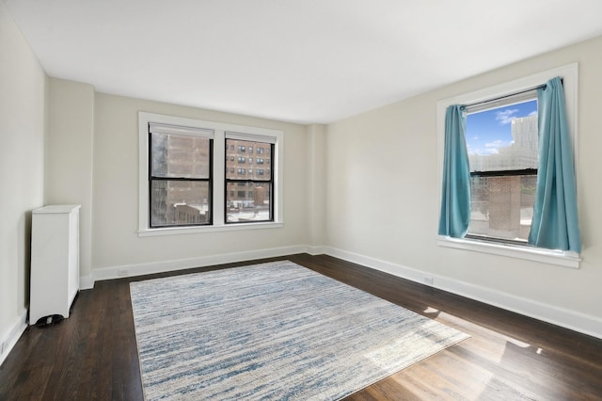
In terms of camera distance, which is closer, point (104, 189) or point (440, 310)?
point (440, 310)

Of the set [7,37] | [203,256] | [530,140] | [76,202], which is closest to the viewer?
[7,37]

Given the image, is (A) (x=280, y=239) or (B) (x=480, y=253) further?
(A) (x=280, y=239)

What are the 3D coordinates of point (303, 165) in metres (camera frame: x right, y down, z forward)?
(0.05, -0.71, 5.90)

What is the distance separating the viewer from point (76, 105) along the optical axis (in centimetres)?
362

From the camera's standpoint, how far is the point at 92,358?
2191mm

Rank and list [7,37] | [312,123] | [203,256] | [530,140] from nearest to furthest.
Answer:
1. [7,37]
2. [530,140]
3. [203,256]
4. [312,123]

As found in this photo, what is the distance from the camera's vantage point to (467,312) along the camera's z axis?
3018 millimetres

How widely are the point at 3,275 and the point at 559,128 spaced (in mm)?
4788

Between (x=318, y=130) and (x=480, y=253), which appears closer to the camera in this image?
(x=480, y=253)

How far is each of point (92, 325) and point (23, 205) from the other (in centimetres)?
125

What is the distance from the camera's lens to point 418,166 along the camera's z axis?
407 centimetres

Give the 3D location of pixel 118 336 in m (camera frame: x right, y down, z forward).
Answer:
(-1.58, 1.17, 2.54)

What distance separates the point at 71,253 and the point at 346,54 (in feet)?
11.5

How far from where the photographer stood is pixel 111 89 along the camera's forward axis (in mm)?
3914

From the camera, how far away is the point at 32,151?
9.49 feet

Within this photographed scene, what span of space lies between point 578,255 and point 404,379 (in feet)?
6.67

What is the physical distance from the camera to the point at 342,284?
3.92 metres

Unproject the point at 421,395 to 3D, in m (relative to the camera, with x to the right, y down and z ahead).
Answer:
(0.73, 1.18, 1.79)

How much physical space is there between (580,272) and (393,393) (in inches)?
85.5

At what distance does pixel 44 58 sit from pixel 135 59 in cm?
93

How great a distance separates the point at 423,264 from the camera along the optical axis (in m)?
4.00

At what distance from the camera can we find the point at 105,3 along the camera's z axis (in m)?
2.11
